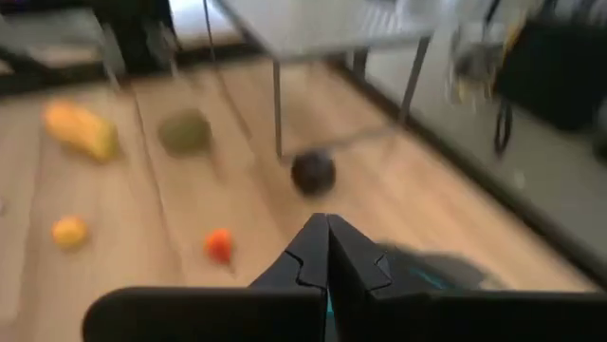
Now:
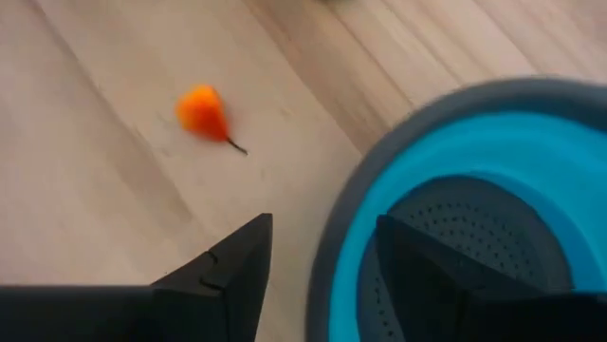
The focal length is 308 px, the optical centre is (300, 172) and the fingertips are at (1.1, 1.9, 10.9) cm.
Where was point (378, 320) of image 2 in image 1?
out of view
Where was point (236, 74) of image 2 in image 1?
[244, 228]
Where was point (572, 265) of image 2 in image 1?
out of view
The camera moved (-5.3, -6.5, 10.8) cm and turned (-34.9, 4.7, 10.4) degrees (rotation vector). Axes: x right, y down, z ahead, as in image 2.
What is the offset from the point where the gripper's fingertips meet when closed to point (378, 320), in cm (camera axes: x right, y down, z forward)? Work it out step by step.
Match in image 1: out of view, so can't triangulate
Depth by eye ≈ 17.3 cm
Right of the camera = (x - centre x) · depth / focal length = (378 - 300) · 17.3 / 308 = 4.4 cm
Down from the camera = (y - centre y) · depth / focal length = (320 - 172) · 17.3 / 308 = 8.3 cm
Offset = (right, down, depth) - fingertips = (4.4, 8.3, 17.3) - (1.1, 1.9, 10.9) = (3.3, 6.4, 6.4) cm
Between the fingers? no
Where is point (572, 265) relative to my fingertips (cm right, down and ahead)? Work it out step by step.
Match in image 1: out of view, so can't triangulate
Depth by eye ≈ 18.6 cm
Right of the camera ≈ 16.6 cm
Down from the camera ≈ 5.7 cm
Offset = (right, down, depth) - fingertips = (16.6, 5.7, 18.6) - (1.1, 1.9, 10.9) = (15.5, 3.8, 7.7) cm
Between the fingers? no
